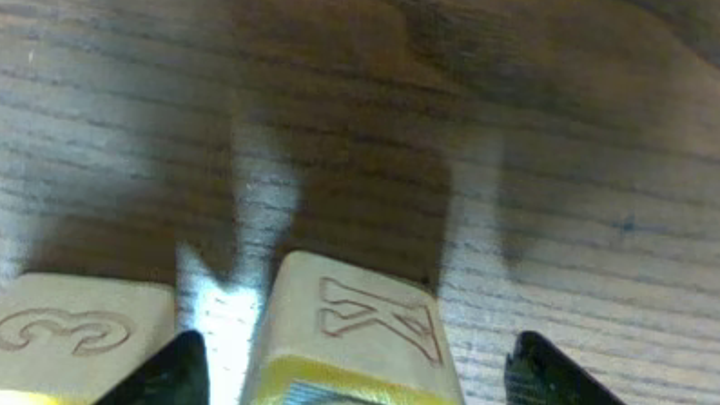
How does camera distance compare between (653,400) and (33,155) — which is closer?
(33,155)

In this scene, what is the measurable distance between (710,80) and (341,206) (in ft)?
0.218

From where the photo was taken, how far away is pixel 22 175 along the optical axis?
0.100 metres

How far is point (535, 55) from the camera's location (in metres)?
0.096

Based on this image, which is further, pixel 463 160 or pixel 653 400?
pixel 653 400

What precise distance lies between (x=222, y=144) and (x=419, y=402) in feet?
0.169

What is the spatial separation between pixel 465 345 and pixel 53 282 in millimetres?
77

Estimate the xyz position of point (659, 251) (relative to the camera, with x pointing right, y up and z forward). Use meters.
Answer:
(0.056, -0.009, 0.111)

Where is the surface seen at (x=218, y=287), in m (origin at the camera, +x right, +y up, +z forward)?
(-0.026, -0.016, 0.110)

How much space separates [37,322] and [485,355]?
0.265ft

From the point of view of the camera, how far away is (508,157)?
10.3 cm

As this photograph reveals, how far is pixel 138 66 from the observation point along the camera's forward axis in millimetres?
94

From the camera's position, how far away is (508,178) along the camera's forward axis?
0.341 feet

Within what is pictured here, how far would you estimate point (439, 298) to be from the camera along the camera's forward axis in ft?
0.370

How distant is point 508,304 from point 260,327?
0.155 feet

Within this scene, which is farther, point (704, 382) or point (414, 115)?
point (704, 382)

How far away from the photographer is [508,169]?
0.339ft

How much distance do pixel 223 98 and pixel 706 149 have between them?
0.084 m

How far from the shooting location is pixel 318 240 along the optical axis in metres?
0.107

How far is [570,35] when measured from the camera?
95 mm

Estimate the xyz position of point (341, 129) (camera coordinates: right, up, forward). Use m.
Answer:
(-0.003, 0.012, 0.099)
